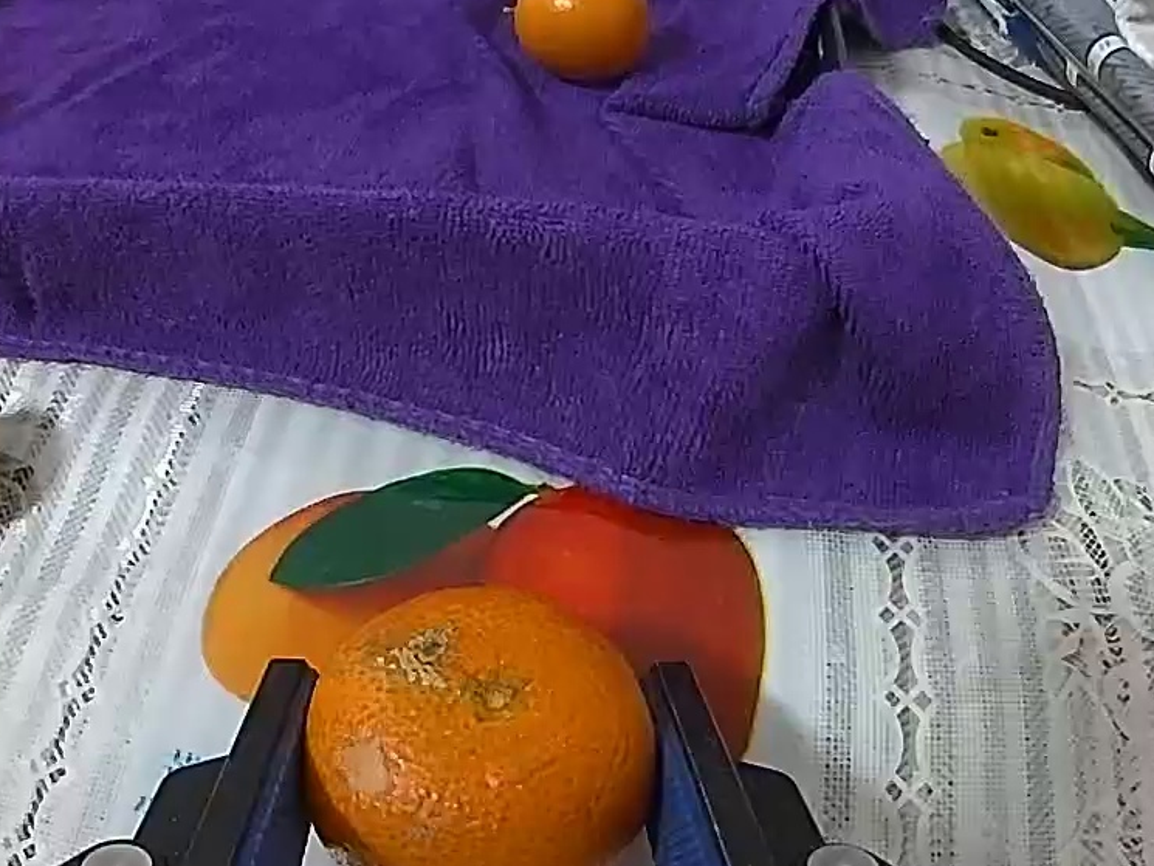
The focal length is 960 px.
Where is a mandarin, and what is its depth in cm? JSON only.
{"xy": [480, 762], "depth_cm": 9.3}
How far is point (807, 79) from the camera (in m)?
0.20
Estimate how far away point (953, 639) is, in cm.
12.8
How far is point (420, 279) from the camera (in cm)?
14.7
